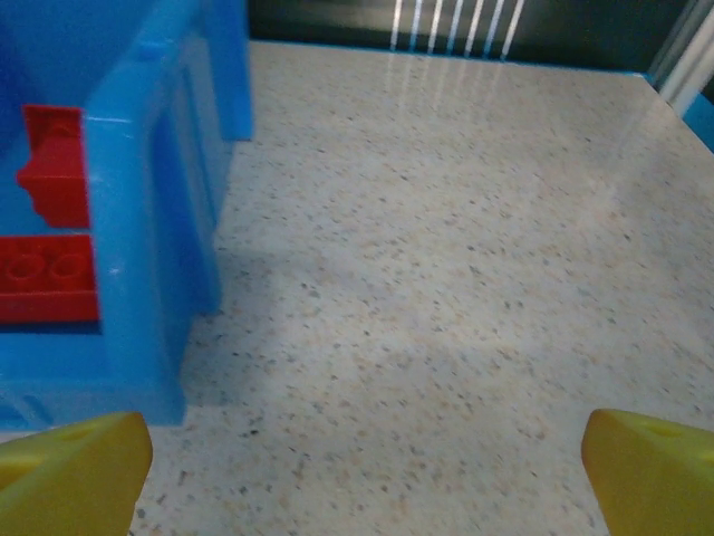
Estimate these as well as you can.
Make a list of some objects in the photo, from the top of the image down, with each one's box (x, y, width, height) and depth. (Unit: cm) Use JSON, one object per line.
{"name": "blue plastic bin", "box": [0, 0, 251, 430], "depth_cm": 11.0}
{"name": "red toy brick", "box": [17, 105, 72, 123], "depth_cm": 19.5}
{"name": "red toy brick", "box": [0, 234, 99, 90], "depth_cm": 17.2}

